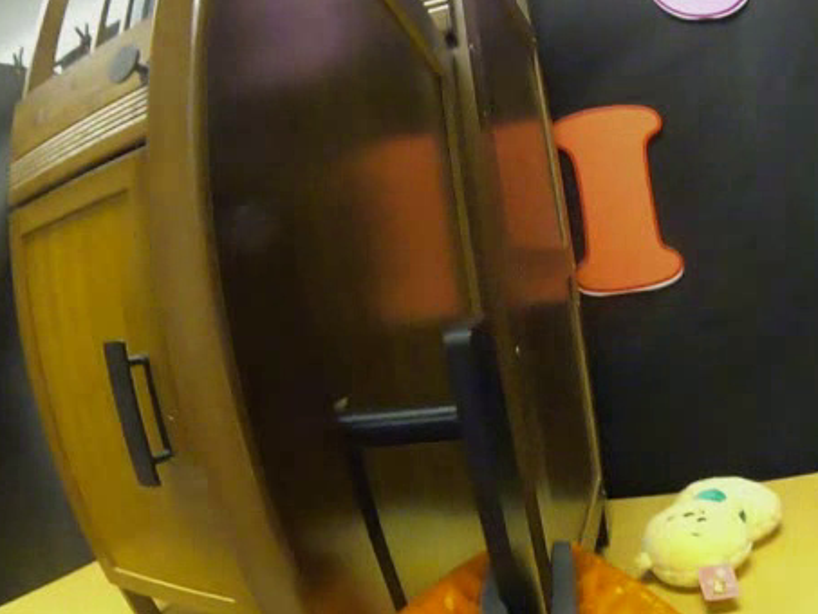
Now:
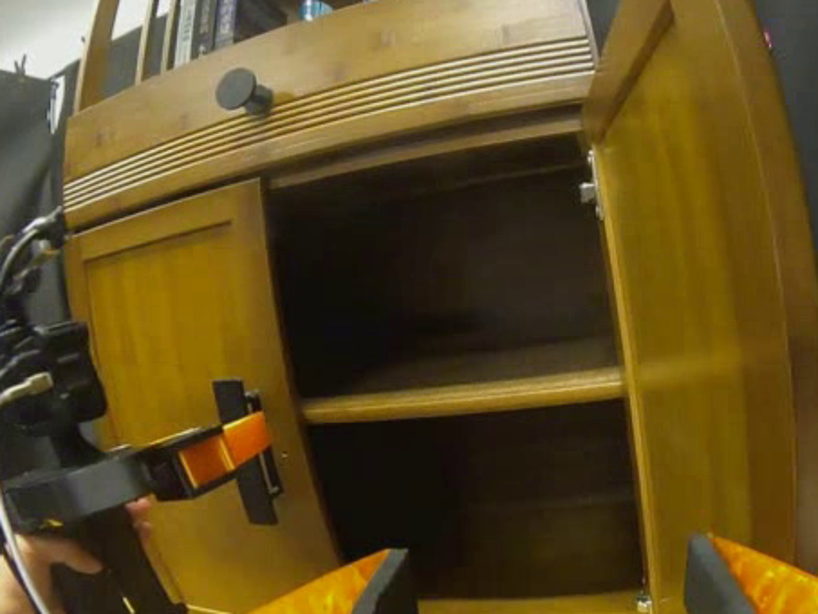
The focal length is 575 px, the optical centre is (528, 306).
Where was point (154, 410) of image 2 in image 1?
[75, 376]
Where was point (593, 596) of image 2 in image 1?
hidden
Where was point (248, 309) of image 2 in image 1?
[140, 274]
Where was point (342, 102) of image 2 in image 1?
hidden
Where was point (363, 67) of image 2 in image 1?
hidden
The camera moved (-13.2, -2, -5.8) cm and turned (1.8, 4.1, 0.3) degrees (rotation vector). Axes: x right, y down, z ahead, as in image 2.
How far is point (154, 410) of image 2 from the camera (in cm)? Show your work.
In image 1: (75, 376)
Lens distortion: too large to triangulate
Estimated depth ≈ 48.8 cm
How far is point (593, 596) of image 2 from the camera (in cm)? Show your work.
In image 1: hidden, so can't triangulate
Estimated depth ≈ 54.3 cm
